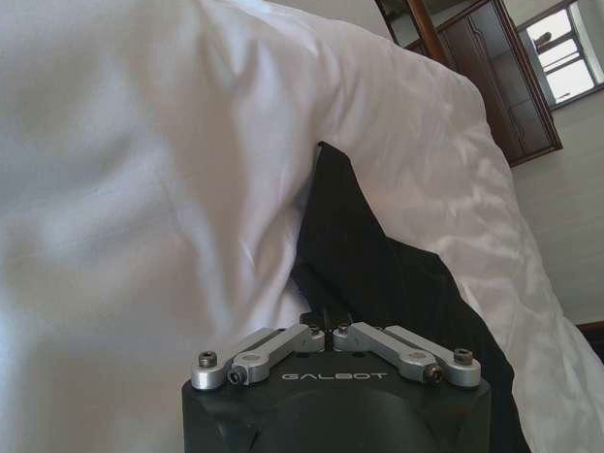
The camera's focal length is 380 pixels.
Query: Check: the surface at [15, 404] nearer than 40 millimetres to camera? Return a boolean.
Result: false
Query: Check: the surface at [217, 59] nearer than 400 millimetres to camera? Return a boolean.
Result: true
Query: Check: the black cloth at [377, 265] nearer than 200 millimetres to camera? Return a boolean.
Result: false
